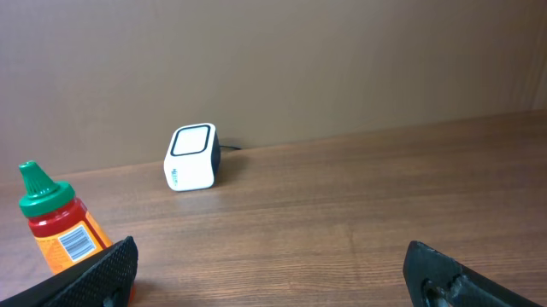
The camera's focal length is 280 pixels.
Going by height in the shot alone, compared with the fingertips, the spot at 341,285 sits lower.
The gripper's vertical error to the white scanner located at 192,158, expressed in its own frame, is 15 centimeters down.
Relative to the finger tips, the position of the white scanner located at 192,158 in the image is higher.
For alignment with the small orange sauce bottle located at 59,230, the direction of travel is left.
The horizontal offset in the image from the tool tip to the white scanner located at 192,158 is 14 centimeters to the left.
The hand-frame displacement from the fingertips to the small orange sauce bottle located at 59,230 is 12 centimeters to the left, 4 centimeters down and 5 centimeters forward.
